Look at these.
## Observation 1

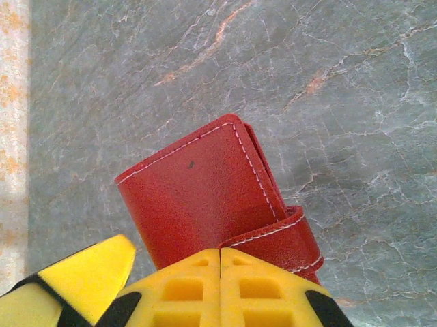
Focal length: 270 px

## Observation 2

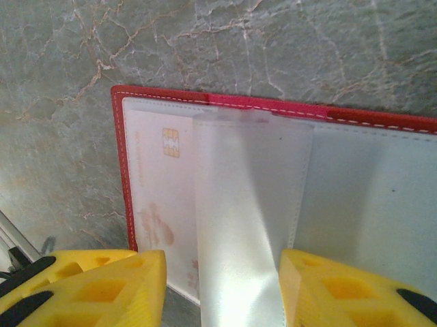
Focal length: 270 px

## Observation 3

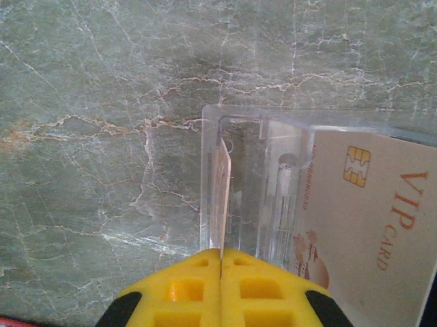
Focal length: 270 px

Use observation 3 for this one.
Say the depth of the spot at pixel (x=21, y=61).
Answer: 113 millimetres
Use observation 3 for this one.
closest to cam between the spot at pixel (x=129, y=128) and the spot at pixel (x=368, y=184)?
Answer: The spot at pixel (x=368, y=184)
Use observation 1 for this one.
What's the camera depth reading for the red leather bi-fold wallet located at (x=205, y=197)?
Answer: 105 millimetres
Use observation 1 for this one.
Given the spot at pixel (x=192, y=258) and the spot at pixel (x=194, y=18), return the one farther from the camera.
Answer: The spot at pixel (x=194, y=18)
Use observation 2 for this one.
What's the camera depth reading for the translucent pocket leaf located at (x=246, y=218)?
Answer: 89 millimetres
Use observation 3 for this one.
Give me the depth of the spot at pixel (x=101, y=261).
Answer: 144 millimetres
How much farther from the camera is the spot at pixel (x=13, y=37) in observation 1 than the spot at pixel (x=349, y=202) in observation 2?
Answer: 439 millimetres
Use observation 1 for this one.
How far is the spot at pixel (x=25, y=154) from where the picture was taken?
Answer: 532 millimetres
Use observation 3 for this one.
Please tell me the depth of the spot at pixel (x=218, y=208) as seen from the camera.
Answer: 132 millimetres
